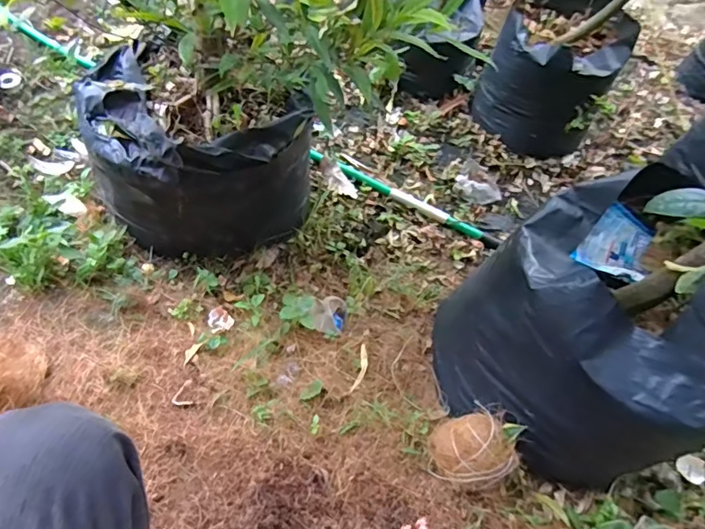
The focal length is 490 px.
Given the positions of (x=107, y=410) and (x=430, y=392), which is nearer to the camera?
(x=107, y=410)

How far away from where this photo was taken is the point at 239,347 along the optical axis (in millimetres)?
716

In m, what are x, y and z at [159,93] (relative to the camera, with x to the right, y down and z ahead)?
(-0.314, -0.277, 0.755)

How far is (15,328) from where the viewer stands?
65.6cm

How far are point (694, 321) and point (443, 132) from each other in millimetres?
806

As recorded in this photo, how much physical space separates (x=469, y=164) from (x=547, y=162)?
21.6 centimetres

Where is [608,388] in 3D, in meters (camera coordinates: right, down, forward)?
(0.264, 0.133, 0.568)

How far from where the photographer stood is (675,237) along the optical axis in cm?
73.5

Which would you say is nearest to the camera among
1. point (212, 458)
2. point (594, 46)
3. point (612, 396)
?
point (612, 396)

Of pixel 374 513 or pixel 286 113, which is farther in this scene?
pixel 286 113

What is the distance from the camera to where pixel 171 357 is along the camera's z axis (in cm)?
69.6

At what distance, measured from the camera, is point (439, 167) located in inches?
46.07

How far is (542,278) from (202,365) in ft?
1.535

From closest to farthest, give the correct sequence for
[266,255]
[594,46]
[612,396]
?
[612,396] < [266,255] < [594,46]

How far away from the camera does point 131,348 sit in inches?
26.91

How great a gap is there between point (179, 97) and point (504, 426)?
67.6 cm

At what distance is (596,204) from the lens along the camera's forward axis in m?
0.715

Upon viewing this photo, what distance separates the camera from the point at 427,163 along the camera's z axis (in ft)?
3.851

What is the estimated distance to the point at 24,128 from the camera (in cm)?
95.0

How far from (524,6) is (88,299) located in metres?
1.181

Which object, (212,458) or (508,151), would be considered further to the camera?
(508,151)

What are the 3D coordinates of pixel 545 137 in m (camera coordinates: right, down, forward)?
(0.430, -0.292, 1.233)

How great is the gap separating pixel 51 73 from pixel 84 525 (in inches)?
47.63
